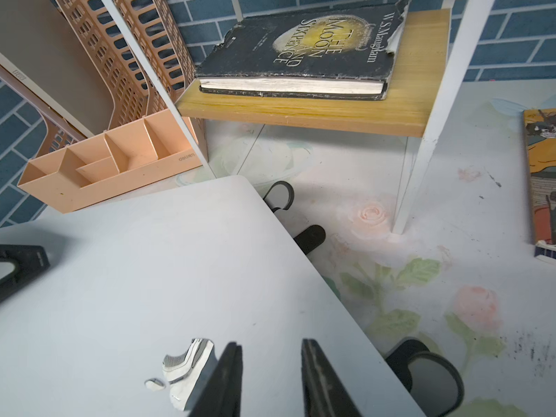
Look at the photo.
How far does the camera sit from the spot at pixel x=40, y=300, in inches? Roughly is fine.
6 inches.

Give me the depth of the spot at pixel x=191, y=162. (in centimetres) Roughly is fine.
47 centimetres.

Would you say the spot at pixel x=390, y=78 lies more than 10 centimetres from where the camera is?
Yep.

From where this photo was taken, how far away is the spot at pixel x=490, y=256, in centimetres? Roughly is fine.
30 centimetres.

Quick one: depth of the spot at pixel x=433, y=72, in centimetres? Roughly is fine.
24 centimetres.

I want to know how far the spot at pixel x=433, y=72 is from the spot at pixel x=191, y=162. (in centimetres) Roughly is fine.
40 centimetres.

